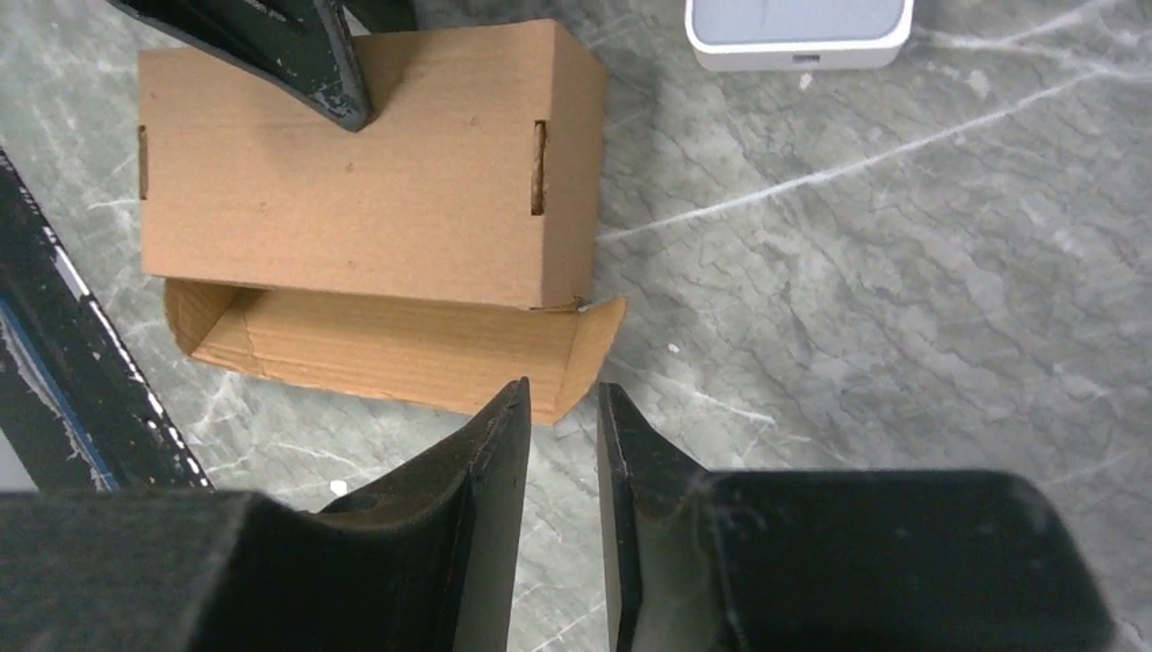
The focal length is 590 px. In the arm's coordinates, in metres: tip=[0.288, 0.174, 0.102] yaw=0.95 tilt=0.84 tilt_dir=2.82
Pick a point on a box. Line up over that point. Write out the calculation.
Box: at (370, 257)
Where the gripper would land: (644, 352)
Offset right in the image: about -0.087 m
Offset up in the image: about 0.037 m
Image right, in the arm's axes = (cos(yaw), sin(yaw)) = (cos(0.95), sin(0.95)) = (0.582, 0.813)
Image up, in the arm's axes = (-sin(yaw), cos(yaw)) = (-0.813, 0.582)
Move = offset right * image right + offset up * image up = -0.087 * (0.582, 0.813) + 0.037 * (-0.813, 0.582) = (-0.081, -0.049) m
Goal = tip + move = (0.288, 0.174) + (-0.081, -0.049) = (0.207, 0.125) m
Distance to move = sqrt((-0.081)^2 + (-0.049)^2) = 0.095 m
Lined up before moving (within 0.02 m)? 0.095 >= 0.02, so no
